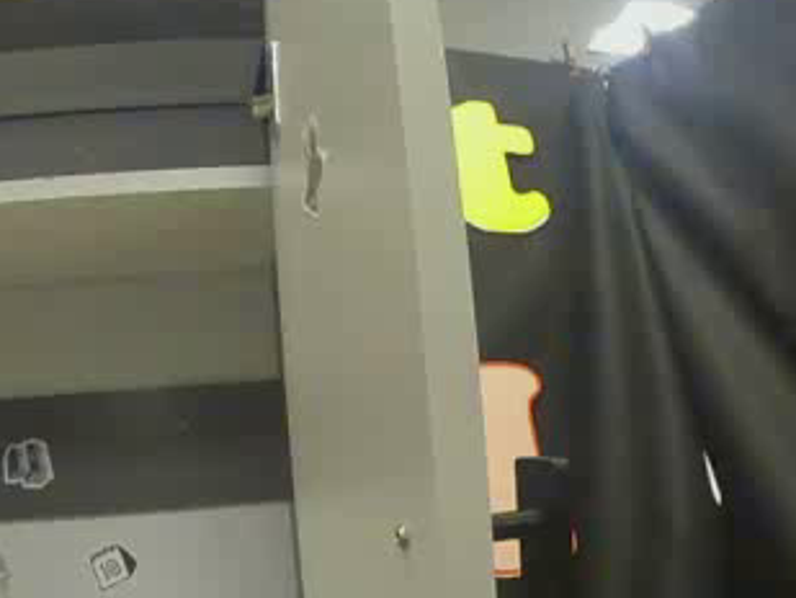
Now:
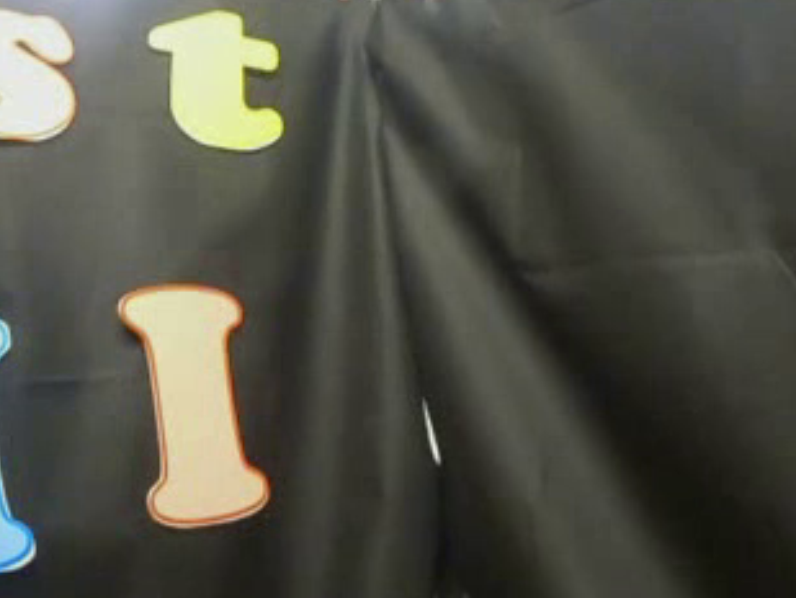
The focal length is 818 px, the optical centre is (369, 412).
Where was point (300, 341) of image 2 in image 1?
[589, 404]
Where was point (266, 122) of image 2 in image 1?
[534, 203]
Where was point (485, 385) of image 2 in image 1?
[759, 433]
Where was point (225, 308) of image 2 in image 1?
[525, 379]
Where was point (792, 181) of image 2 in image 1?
out of view
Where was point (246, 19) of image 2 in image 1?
[496, 106]
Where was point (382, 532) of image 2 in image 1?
[673, 571]
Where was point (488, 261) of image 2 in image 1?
[756, 318]
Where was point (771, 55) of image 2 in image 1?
out of view
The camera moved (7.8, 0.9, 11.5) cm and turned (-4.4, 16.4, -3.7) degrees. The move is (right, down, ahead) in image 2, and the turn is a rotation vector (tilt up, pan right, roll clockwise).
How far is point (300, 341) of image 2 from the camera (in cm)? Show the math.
In image 1: (589, 404)
Lens distortion: too large to triangulate
Depth ≈ 101.7 cm
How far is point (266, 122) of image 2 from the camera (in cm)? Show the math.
In image 1: (534, 203)
Lens distortion: too large to triangulate
Depth ≈ 105.9 cm
